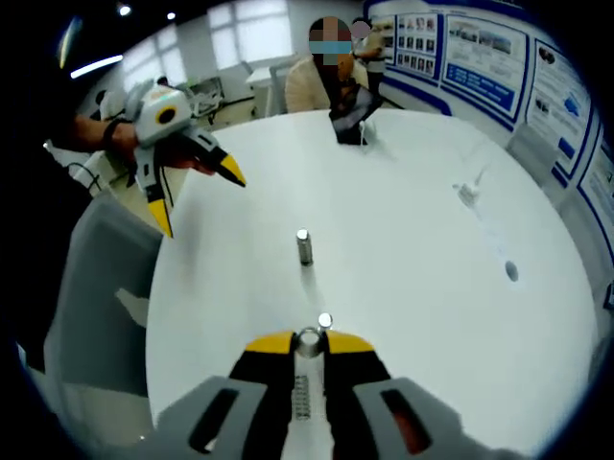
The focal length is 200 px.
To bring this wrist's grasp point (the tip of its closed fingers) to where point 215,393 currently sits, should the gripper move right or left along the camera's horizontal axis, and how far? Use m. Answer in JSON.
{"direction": "left", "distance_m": 0.035}

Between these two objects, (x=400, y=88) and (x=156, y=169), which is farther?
(x=400, y=88)

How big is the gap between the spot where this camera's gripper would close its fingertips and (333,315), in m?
0.10

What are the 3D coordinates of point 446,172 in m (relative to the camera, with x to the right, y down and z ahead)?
(0.311, -0.148, 0.366)

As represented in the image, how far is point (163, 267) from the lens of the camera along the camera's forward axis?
0.26m

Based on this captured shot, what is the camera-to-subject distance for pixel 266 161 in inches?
16.18

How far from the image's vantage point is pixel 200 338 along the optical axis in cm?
19.9

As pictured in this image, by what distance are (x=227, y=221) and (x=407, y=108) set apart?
343.4cm

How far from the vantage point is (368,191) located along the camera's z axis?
33.4 centimetres

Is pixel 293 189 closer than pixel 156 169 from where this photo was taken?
No

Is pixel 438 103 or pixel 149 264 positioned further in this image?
pixel 438 103

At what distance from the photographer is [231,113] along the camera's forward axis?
9.641 ft

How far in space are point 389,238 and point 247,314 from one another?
214 millimetres

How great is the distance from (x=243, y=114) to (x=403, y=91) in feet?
8.79

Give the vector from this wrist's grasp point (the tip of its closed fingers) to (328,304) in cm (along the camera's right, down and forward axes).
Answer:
(1.7, 1.5, 9.8)

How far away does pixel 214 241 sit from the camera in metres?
0.29

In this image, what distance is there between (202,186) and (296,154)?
8.56 inches

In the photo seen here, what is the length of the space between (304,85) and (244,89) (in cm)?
371.7

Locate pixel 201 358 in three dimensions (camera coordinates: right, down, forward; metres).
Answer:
(-0.130, 0.145, 0.184)

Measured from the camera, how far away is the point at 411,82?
2.09m

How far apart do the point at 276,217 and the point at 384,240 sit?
164 mm

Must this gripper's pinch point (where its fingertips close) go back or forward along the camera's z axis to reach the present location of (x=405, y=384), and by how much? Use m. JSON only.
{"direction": "back", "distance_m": 0.075}

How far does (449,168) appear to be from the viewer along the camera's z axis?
0.38 meters

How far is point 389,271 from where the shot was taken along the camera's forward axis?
24.2 cm

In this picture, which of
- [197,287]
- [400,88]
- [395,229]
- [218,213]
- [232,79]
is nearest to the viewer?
[197,287]

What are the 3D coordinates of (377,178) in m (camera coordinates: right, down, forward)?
(0.126, -0.111, 0.353)

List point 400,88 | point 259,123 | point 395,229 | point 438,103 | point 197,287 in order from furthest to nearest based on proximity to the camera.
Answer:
1. point 400,88
2. point 438,103
3. point 259,123
4. point 395,229
5. point 197,287
